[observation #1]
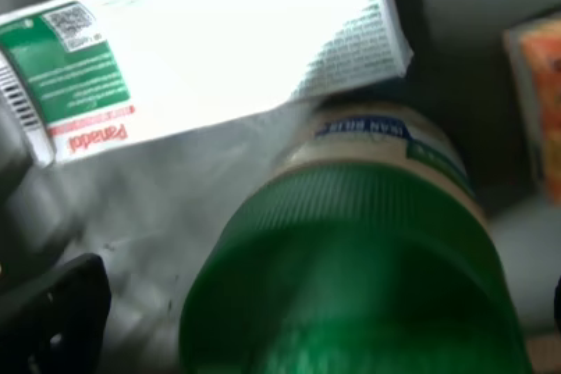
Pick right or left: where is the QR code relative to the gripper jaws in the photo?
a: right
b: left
b: left
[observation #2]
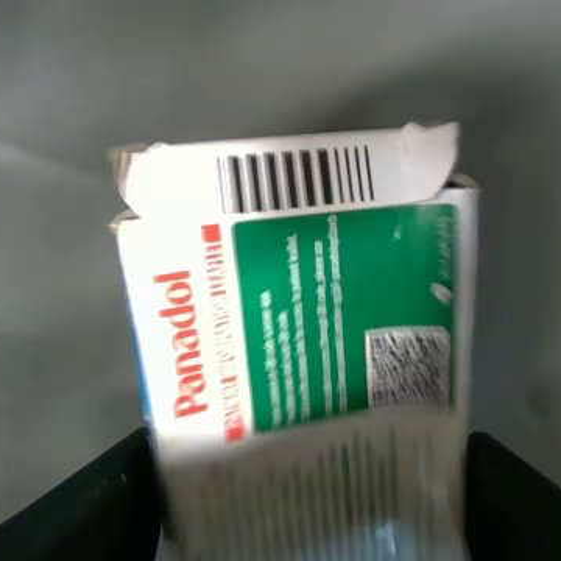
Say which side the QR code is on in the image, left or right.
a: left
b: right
b: right
